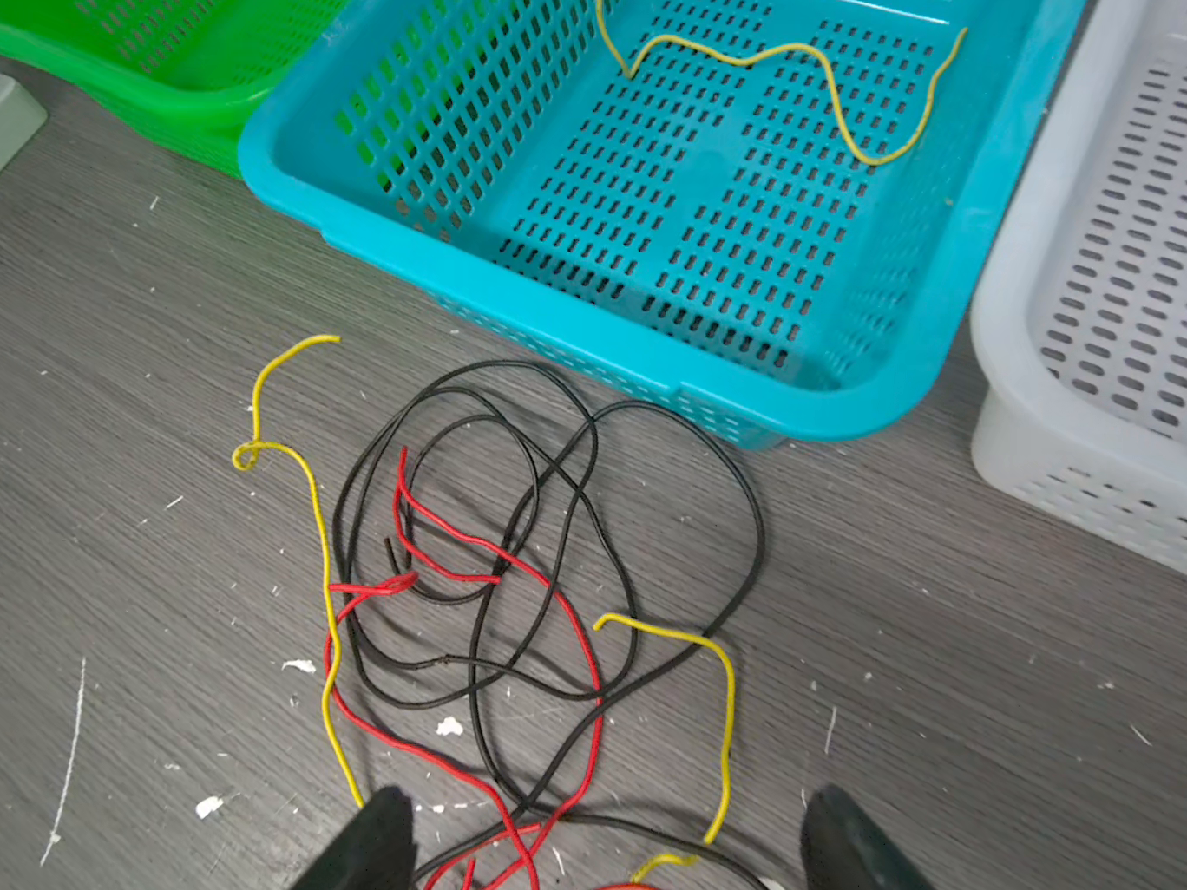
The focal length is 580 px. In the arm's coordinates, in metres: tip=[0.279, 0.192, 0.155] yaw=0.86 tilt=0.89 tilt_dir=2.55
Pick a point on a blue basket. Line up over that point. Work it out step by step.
Blue basket: at (658, 224)
Where the gripper would land: (675, 782)
Error right in the picture ≈ -0.001 m
Error up in the picture ≈ 0.250 m
Picture right, in the arm's axes = (cos(yaw), sin(yaw)) = (cos(0.86), sin(0.86)) = (0.652, 0.758)
Picture up, in the arm's axes = (-sin(yaw), cos(yaw)) = (-0.758, 0.652)
Move = error right · picture right + error up · picture up = -0.001 · (0.652, 0.758) + 0.250 · (-0.758, 0.652) = (-0.190, 0.162) m
Target = tip + move = (0.279, 0.192) + (-0.190, 0.162) = (0.089, 0.354) m
Distance to move = √((-0.190)² + 0.162²) = 0.250 m
Lined up before moving (within 0.02 m)? 0.250 ≥ 0.02, so no
